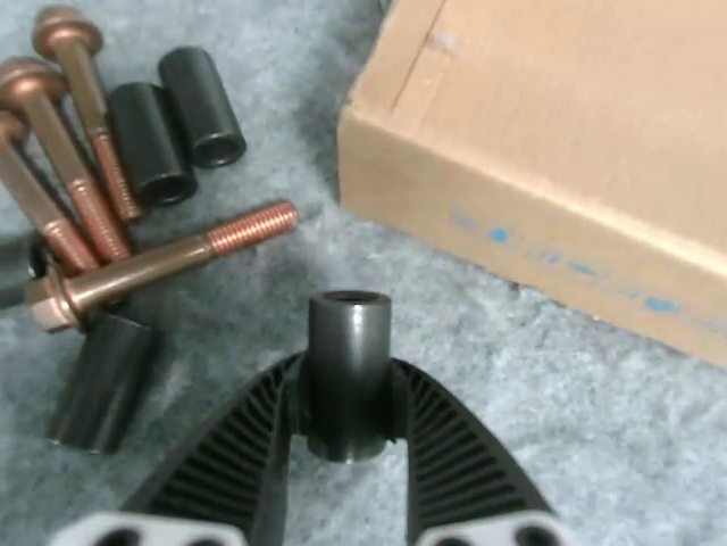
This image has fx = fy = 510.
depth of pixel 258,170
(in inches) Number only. 6.3
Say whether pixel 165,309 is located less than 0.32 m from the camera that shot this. Yes
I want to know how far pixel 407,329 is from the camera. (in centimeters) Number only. 14.8
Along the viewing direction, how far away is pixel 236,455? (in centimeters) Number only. 8.9
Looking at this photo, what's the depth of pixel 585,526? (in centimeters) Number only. 13.6
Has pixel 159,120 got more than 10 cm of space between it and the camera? Yes
